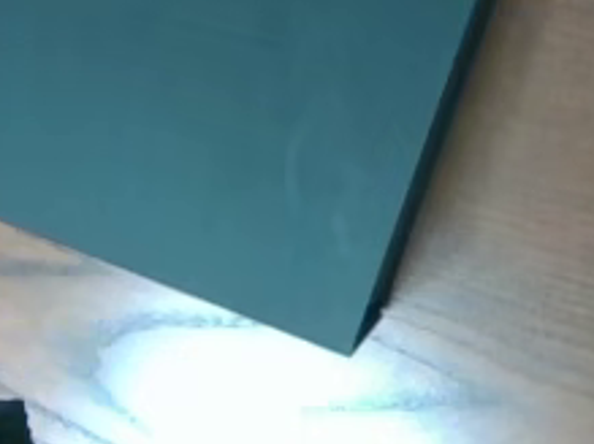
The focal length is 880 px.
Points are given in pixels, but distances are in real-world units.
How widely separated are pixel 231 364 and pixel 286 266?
0.11m

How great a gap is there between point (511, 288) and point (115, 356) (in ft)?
0.62

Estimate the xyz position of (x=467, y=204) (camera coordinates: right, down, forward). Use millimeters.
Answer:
(78, -8, 394)

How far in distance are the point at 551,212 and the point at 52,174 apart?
208 mm

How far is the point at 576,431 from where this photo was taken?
1.277 feet

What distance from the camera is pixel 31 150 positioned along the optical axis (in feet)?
1.16

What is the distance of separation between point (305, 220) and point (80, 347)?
0.17 metres

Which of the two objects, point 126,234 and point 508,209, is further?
point 508,209

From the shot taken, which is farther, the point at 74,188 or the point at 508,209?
the point at 508,209

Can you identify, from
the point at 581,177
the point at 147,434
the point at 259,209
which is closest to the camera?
the point at 259,209

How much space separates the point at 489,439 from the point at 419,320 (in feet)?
0.21

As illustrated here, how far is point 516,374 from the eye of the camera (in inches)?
15.51

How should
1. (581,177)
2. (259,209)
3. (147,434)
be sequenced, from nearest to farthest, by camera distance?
(259,209), (581,177), (147,434)

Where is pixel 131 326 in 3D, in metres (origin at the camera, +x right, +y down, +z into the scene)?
(-0.074, 0.048, 0.438)

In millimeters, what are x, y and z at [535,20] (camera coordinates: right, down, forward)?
(107, -91, 379)

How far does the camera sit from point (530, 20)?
38.0 centimetres

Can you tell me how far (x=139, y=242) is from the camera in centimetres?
34.6

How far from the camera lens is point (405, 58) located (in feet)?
1.03

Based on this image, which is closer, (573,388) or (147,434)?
(573,388)

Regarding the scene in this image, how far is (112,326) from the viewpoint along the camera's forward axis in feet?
1.45

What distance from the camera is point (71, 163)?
350 millimetres

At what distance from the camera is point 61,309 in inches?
17.58

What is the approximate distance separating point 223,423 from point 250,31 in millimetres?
194
